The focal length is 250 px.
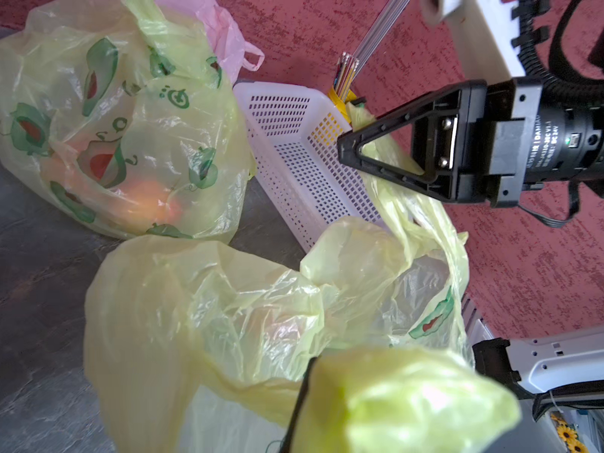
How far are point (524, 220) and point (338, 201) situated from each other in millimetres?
463

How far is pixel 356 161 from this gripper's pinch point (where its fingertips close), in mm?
124

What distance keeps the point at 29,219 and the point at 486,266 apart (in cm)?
87.3

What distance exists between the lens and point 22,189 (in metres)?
0.295

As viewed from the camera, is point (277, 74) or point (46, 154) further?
point (277, 74)

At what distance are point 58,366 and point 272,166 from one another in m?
0.307

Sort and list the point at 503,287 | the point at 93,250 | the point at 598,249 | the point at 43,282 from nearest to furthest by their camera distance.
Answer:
the point at 43,282 < the point at 93,250 < the point at 598,249 < the point at 503,287

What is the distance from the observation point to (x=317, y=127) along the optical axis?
59.3 centimetres

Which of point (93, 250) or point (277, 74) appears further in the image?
point (277, 74)

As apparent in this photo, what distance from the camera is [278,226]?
0.457 m

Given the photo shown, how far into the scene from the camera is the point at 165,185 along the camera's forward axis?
27.2cm

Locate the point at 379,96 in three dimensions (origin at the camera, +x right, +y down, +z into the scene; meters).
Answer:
(0.244, -0.380, 0.770)

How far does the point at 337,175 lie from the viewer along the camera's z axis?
59.3cm

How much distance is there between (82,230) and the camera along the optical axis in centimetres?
30.4

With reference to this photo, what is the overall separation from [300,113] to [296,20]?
8.17 inches

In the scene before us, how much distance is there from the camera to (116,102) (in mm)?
255

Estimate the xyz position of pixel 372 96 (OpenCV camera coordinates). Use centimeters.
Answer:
(22.6, -38.7, 78.5)

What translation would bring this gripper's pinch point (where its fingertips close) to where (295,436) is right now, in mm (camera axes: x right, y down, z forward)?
(-10, -2, -33)

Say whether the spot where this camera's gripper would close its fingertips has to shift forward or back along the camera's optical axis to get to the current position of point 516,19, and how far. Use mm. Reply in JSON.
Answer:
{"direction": "forward", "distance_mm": 42}

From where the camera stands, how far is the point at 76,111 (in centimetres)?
25.3

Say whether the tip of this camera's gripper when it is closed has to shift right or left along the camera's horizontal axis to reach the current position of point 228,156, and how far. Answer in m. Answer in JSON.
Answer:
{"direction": "left", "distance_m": 0.087}

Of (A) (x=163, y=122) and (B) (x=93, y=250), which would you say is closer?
(A) (x=163, y=122)

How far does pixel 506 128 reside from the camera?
4.89 inches

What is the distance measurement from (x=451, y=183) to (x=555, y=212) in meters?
0.625

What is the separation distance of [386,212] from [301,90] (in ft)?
1.386

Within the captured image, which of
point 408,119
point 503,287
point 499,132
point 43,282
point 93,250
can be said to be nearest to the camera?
point 499,132

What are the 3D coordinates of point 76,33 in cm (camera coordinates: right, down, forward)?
(-20.0, -16.2, 24.4)
